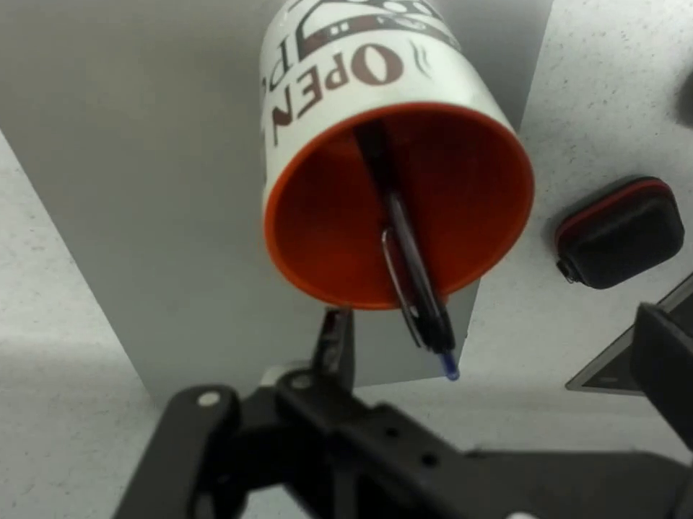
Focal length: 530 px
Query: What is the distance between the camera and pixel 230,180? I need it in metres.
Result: Roughly 0.262 metres from the viewpoint.
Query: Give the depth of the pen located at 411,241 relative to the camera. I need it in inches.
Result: Its depth is about 7.2 inches.
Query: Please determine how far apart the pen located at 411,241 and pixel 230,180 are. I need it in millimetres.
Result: About 116 millimetres apart.
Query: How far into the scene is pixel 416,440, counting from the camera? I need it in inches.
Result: It's roughly 3.5 inches from the lens.
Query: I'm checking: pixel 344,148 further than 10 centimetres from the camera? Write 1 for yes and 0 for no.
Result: 1
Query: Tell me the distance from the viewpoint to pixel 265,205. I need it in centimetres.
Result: The depth is 15.0 centimetres.
